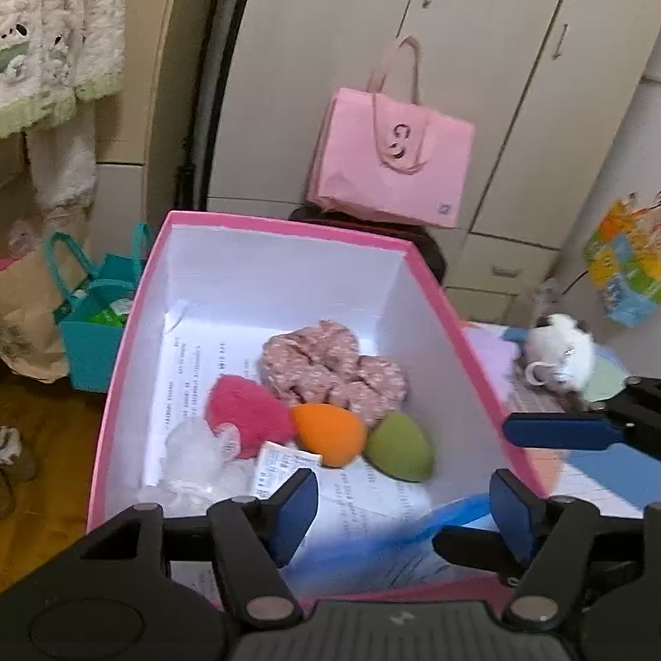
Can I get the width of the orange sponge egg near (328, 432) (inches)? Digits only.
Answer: 1.5
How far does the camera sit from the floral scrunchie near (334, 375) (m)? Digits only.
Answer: 0.339
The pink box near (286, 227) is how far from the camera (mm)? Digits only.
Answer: 334
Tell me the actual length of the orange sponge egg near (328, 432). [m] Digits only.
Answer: 0.055
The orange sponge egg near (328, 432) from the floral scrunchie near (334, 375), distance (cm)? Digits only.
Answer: 5.6
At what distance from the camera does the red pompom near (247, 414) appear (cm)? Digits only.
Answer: 27.8
